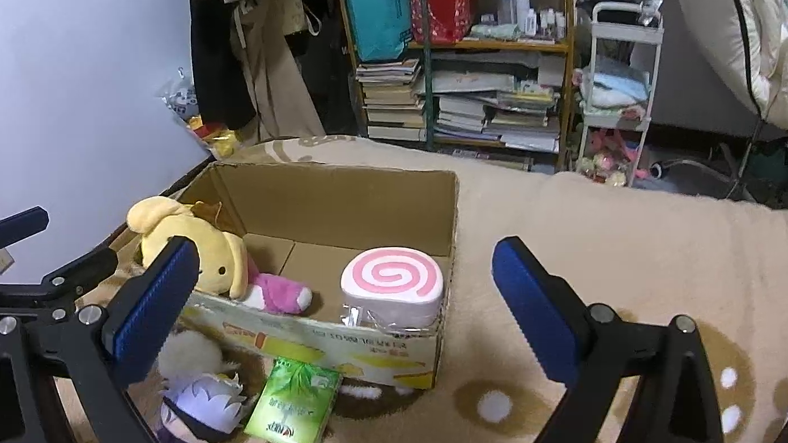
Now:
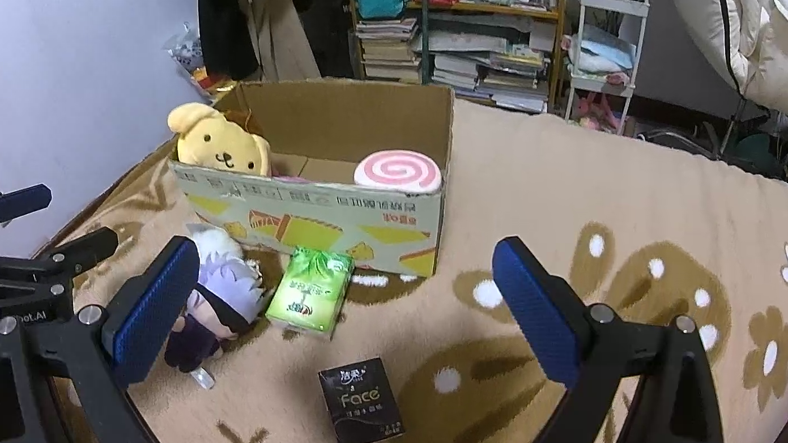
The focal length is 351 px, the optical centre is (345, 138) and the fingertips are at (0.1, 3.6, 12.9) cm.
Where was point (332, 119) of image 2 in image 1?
[318, 205]
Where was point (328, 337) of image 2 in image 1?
out of view
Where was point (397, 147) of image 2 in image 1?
[393, 241]
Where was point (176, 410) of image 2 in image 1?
out of view
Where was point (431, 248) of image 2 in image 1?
[428, 372]
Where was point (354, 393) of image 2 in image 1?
out of view
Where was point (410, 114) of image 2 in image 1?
[408, 201]
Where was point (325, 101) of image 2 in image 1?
[309, 188]
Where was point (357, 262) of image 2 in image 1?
[346, 375]
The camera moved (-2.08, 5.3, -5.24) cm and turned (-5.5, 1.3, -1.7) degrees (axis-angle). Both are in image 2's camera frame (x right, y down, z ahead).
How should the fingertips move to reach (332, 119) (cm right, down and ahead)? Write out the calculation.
Match in image 1: (318, 205)
Lens distortion: small
Corrected for the turn = (318, 205) rotated by (5.5, -1.3, 1.7) degrees = (309, 170)
Parallax in y = 170 − 119 = 51 px
Pixels from centre = 170 − 138 = 32 px
Depth = (focal length × move down − pixels from centre × move ahead) / parallax = (351 × 5.3 − 32 × (-5.24)) / 51 = (1860.3 − (-167.68)) / 51 = 2027.98 / 51 = 39.8 cm
Right of the camera = (x − centre x) × depth / focal length = (332 − 345) × 39.8 / 351 = -1.5 cm
Down from the camera = (y − centre y) × depth / focal length = (119 − 138) × 39.8 / 351 = -2.2 cm
Offset = (right, down, depth) − fingertips = (-1.5, -2.2, 39.8) − (0.1, 3.6, 12.9) = (-1.6, -5.8, 26.9) cm
Between the fingers? no
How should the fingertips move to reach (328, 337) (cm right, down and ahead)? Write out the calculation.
Match in image 1: out of view, so can't triangulate
Estimated depth ≈ 25.0 cm
Right of the camera ≈ -1.4 cm
Down from the camera ≈ 16.1 cm
Offset = (right, down, depth) − fingertips = (-1.4, 16.1, 25.0) − (0.1, 3.6, 12.9) = (-1.5, 12.5, 12.1) cm
Between the fingers? no
